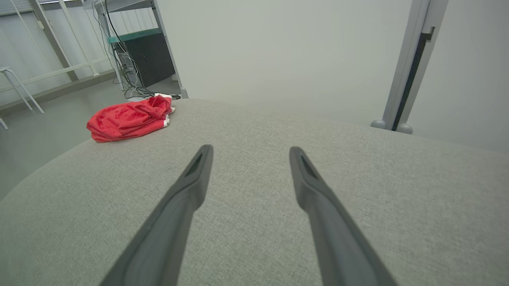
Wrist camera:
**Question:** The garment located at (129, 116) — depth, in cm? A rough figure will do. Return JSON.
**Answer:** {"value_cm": 41}

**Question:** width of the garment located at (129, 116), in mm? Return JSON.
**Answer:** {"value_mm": 81}

